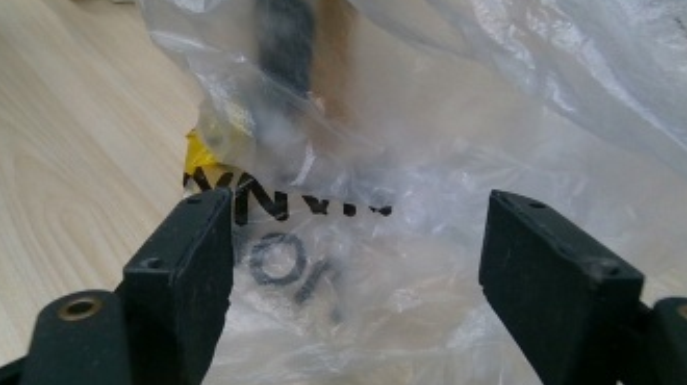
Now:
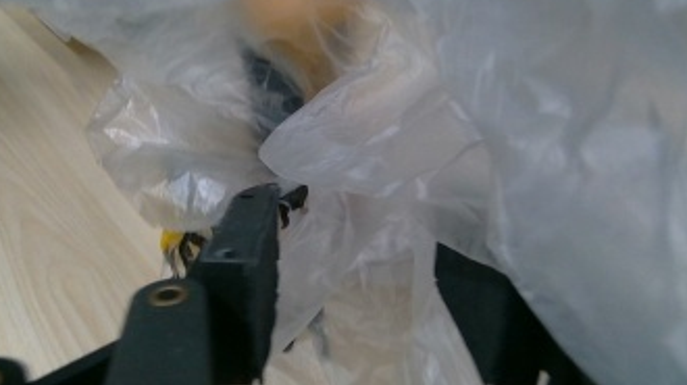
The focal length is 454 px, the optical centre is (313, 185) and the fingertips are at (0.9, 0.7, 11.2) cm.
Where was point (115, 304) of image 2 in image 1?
[116, 239]
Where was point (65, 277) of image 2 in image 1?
[62, 212]
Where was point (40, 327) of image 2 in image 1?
[38, 260]
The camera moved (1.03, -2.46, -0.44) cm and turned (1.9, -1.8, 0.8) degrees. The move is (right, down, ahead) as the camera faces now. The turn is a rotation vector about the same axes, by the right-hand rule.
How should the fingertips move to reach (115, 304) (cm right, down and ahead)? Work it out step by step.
Match in image 1: (116, 239)
Lens distortion: small
Without the rotation = (116, 239) rotated by (-1.9, 1.8, -0.8) degrees = (133, 256)
Shift in y = 256 - 304 = -48 px
Pixels from centre = 256 - 185 = 71 px
Depth = (focal length · move down - pixels from centre · move ahead) / shift = (454 · (-2.46) - 71 · (-0.44)) / (-48) = (-1116.84 - (-31.24)) / (-48) = -1085.6 / (-48) = 22.6 cm
Right of the camera = (x - centre x) · depth / focal length = (115 - 313) · 22.6 / 454 = -9.9 cm
Down from the camera = (y - centre y) · depth / focal length = (304 - 185) · 22.6 / 454 = 5.9 cm
From the fingertips = (right, down, depth) - fingertips = (-9.9, 5.9, 22.6) - (0.9, 0.7, 11.2) = (-10.8, 5.2, 11.4) cm
Between the fingers? no
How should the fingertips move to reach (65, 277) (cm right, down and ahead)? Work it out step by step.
Match in image 1: (62, 212)
Lens distortion: small
Without the rotation = (62, 212) rotated by (-1.9, 1.8, -0.8) degrees = (80, 230)
Shift in y = 230 - 277 = -47 px
Pixels from centre = 230 - 185 = 45 px
Depth = (focal length · move down - pixels from centre · move ahead) / shift = (454 · (-2.46) - 45 · (-0.44)) / (-47) = (-1116.84 - (-19.8)) / (-47) = -1097.04 / (-47) = 23.3 cm
Right of the camera = (x - centre x) · depth / focal length = (65 - 313) · 23.3 / 454 = -12.7 cm
Down from the camera = (y - centre y) · depth / focal length = (277 - 185) · 23.3 / 454 = 4.7 cm
From the fingertips = (right, down, depth) - fingertips = (-12.7, 4.7, 23.3) - (0.9, 0.7, 11.2) = (-13.6, 4.0, 12.1) cm
Between the fingers? no
